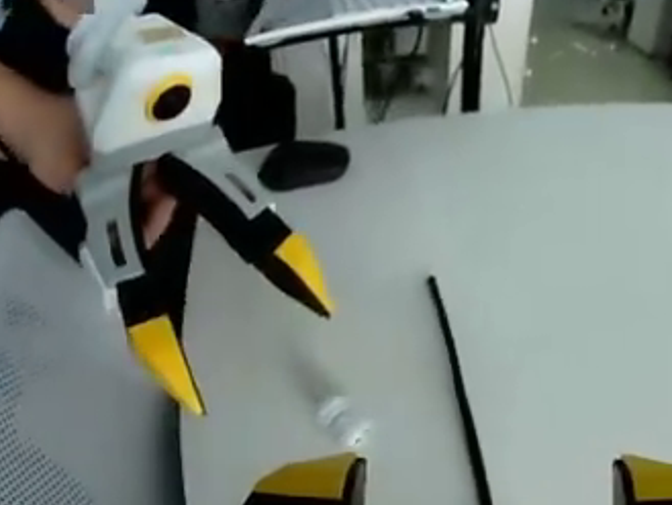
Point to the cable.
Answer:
(470, 426)

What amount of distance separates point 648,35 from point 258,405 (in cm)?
393.6

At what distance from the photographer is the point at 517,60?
1.697 meters

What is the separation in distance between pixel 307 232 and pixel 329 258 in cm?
4.3

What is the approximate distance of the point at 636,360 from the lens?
239mm

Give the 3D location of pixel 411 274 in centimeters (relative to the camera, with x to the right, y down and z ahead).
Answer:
(5.9, 1.8, 33.6)

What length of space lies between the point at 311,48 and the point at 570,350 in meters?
1.583

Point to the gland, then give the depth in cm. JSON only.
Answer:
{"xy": [342, 416], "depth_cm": 25.9}

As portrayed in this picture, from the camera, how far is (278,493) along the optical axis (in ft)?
0.278

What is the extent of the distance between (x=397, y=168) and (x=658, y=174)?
306 millimetres

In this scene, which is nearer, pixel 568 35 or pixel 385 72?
pixel 385 72

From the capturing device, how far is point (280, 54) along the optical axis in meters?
1.602

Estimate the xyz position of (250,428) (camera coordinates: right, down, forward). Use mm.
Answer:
(-61, 110, 262)

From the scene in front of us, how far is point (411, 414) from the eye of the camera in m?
0.251

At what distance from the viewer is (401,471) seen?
0.225 meters

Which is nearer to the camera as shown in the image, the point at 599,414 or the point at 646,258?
the point at 599,414

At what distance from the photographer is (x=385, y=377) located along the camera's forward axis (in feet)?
0.898

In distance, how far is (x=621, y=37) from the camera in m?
3.038

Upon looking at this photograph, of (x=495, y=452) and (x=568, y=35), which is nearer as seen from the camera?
(x=495, y=452)
